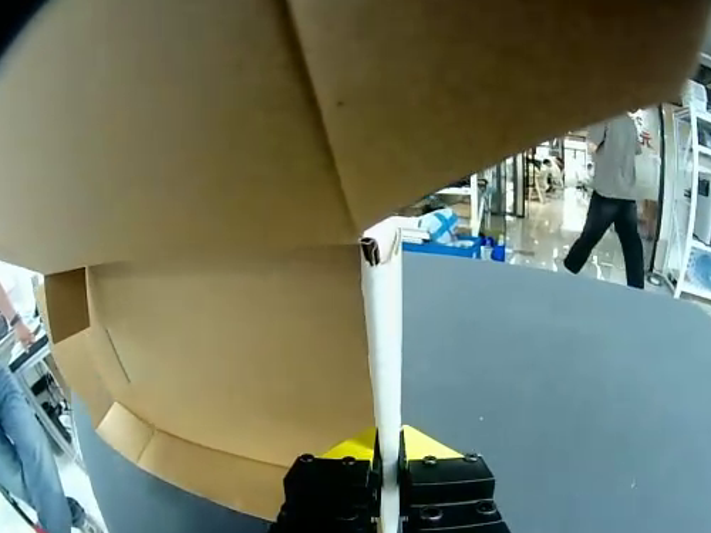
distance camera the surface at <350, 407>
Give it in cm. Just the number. 11.2
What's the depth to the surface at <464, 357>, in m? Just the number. 0.299
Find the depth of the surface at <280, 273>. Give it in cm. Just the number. 10.0
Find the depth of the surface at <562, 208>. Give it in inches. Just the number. 166.7
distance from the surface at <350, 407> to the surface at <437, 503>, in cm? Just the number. 6.0
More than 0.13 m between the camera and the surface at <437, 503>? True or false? False
